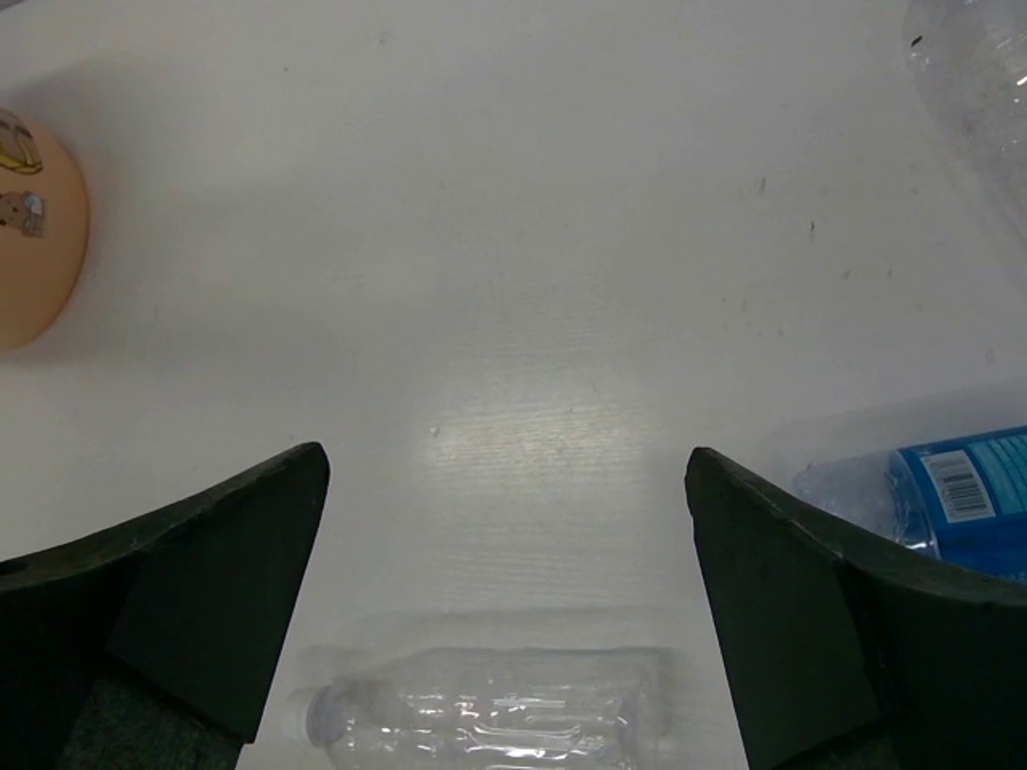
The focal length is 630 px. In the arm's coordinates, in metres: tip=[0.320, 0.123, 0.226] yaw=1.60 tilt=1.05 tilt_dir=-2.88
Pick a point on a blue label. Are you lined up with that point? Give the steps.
Blue label: pixel (968, 488)
Going straight down, the gripper lands at: (658, 464)
Offset right in the image ≈ 0.129 m
Offset up in the image ≈ -0.009 m
Image right, in the arm's axes = (cos(yaw), sin(yaw)) = (cos(1.60), sin(1.60)) = (-0.029, 1.000)
Image up, in the arm's axes = (-sin(yaw), cos(yaw)) = (-1.000, -0.029)
Move = offset right × image right + offset up × image up = 0.129 × (-0.029, 1.000) + (-0.009) × (-1.000, -0.029) = (0.005, 0.129) m
Goal = tip + move = (0.320, 0.123) + (0.005, 0.129) = (0.325, 0.252) m
Distance to move = √(0.005² + 0.129²) = 0.129 m
Lined up (within 0.02 m)? 0.129 ≥ 0.02, so no
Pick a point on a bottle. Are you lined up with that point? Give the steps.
Bottle: pixel (437, 709)
Going straight down, the gripper lands at: (658, 464)
Offset right in the image ≈ -0.131 m
Offset up in the image ≈ -0.143 m
Image right, in the arm's axes = (cos(yaw), sin(yaw)) = (cos(1.60), sin(1.60)) = (-0.029, 1.000)
Image up, in the arm's axes = (-sin(yaw), cos(yaw)) = (-1.000, -0.029)
Move = offset right × image right + offset up × image up = -0.131 × (-0.029, 1.000) + (-0.143) × (-1.000, -0.029) = (0.147, -0.127) m
Goal = tip + move = (0.320, 0.123) + (0.147, -0.127) = (0.467, -0.004) m
Distance to move = √(0.147² + (-0.127)²) = 0.194 m
Lined up (within 0.02 m)? 0.194 ≥ 0.02, so no
